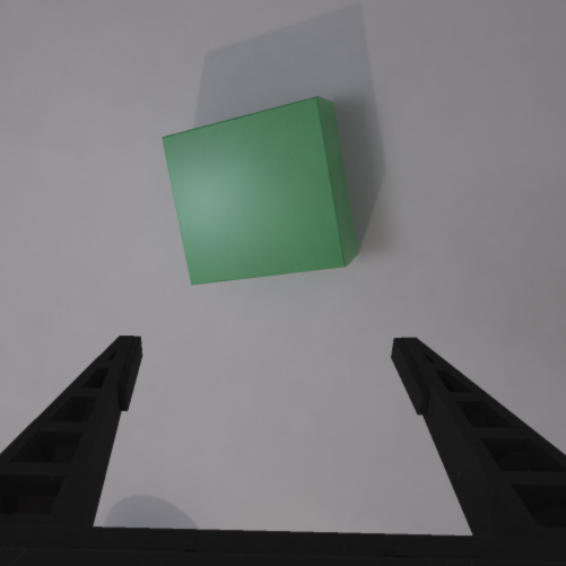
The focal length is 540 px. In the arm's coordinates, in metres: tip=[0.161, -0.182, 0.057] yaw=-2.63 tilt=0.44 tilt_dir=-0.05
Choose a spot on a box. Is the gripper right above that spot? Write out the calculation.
Box: pixel (262, 193)
Where the gripper would land: (347, 263)
Error right in the picture ≈ -0.036 m
Error up in the picture ≈ 0.038 m
Picture right, in the arm's axes = (cos(yaw), sin(yaw)) = (cos(-2.63), sin(-2.63)) = (-0.872, -0.490)
Picture up, in the arm's axes = (-sin(yaw), cos(yaw)) = (0.490, -0.872)
Move = error right × picture right + error up × picture up = -0.036 × (-0.872, -0.490) + 0.038 × (0.490, -0.872) = (0.050, -0.015) m
New position = tip + move = (0.161, -0.182) + (0.050, -0.015) = (0.211, -0.197) m
Length of the move = √(0.050² + (-0.015)²) = 0.052 m
Lined up (within 0.02 m)? 0.052 ≥ 0.02, so no
